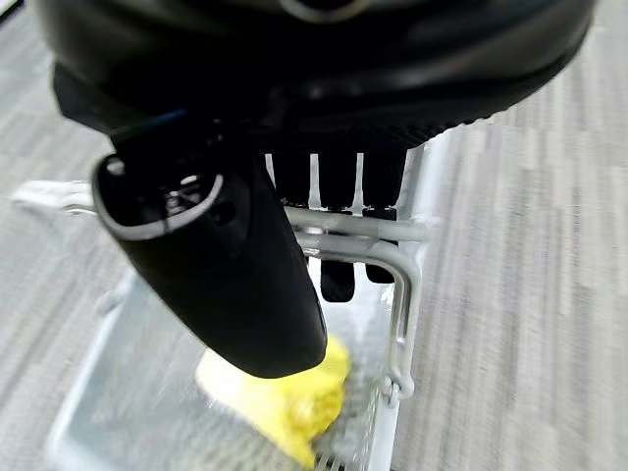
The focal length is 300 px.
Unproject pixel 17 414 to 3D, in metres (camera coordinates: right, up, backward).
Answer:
(-0.681, -0.390, -0.658)

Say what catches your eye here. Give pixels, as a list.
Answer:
- basket (397, 294)

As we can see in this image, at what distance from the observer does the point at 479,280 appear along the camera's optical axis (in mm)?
643

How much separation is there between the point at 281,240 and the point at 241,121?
0.088 ft

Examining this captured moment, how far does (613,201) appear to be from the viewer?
0.680 m

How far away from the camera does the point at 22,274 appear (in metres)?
0.833

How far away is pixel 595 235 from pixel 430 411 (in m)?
0.537

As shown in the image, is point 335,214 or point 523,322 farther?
point 523,322

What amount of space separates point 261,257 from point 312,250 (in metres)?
0.041

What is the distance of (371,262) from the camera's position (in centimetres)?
10.7

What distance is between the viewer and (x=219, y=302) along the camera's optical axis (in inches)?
2.62

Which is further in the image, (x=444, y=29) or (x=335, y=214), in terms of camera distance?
(x=335, y=214)

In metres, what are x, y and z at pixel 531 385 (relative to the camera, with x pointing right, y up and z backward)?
(0.404, -0.261, -0.546)

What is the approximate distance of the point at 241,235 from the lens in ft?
0.197

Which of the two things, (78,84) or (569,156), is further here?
(569,156)

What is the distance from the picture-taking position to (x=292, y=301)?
0.077 meters

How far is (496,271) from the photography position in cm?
64.7

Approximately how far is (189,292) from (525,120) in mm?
1040
